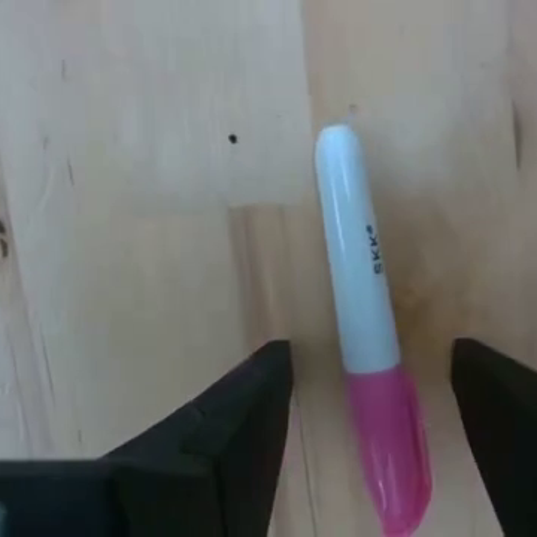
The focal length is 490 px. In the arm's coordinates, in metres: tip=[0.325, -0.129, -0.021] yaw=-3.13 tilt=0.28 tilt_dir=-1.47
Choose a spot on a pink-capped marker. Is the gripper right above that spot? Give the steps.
Pink-capped marker: at (385, 404)
Where the gripper would land: (372, 352)
Offset right in the image ≈ 0.001 m
Offset up in the image ≈ -0.005 m
Image right, in the arm's axes = (cos(yaw), sin(yaw)) = (cos(-3.13), sin(-3.13)) = (-1.000, -0.012)
Image up, in the arm's axes = (-sin(yaw), cos(yaw)) = (0.012, -1.000)
Move = offset right × image right + offset up × image up = 0.001 × (-1.000, -0.012) + (-0.005) × (0.012, -1.000) = (-0.001, 0.005) m
Target = tip + move = (0.325, -0.129) + (-0.001, 0.005) = (0.324, -0.124) m
Distance to move = √((-0.001)² + 0.005²) = 0.005 m
Lined up (within 0.02 m)? 0.005 < 0.02, so yes
